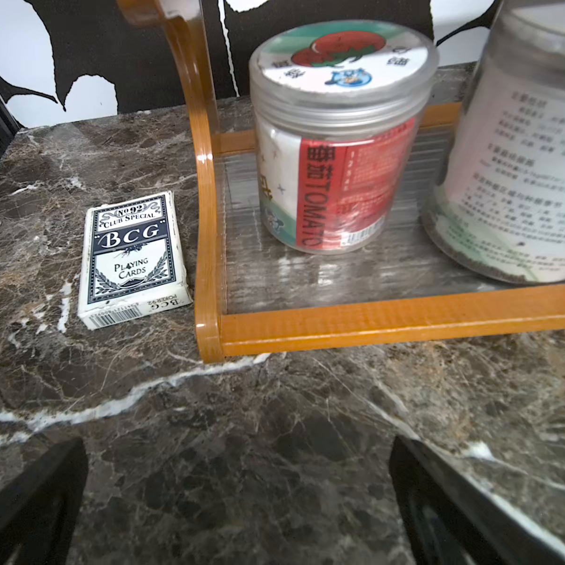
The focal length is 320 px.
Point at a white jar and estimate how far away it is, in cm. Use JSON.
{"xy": [339, 77], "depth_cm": 13.1}
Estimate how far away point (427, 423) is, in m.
0.14
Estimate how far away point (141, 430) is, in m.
0.16
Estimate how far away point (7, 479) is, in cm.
15.2
